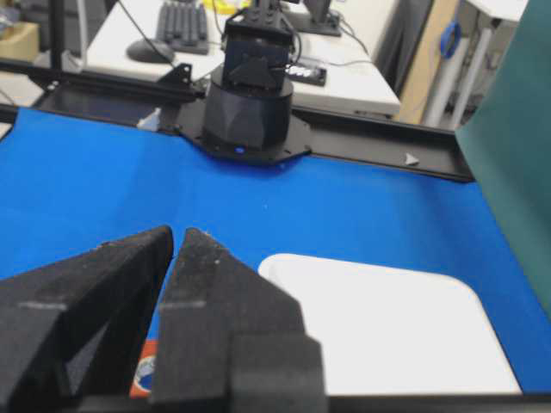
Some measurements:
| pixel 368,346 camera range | 18 inches |
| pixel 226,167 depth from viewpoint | 28 inches |
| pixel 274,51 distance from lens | 27 inches |
